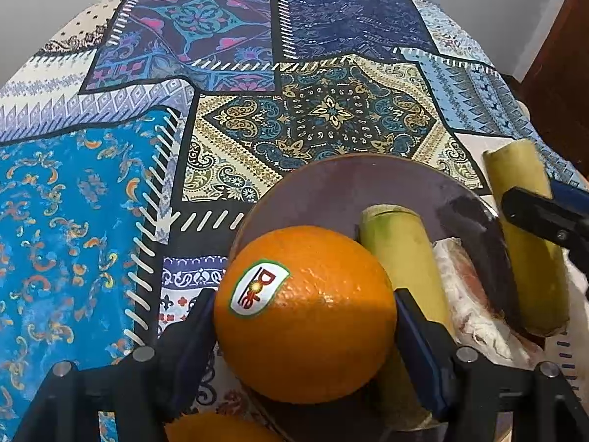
Can you estimate how long the sticker at column 260, row 283 is, in inches? Digits only.
0.8
What distance separates the orange at column 304, row 314 from the camera, in inches? Digits only.
3.3
the depth at the dark round plate, in inches? Digits only.
4.1
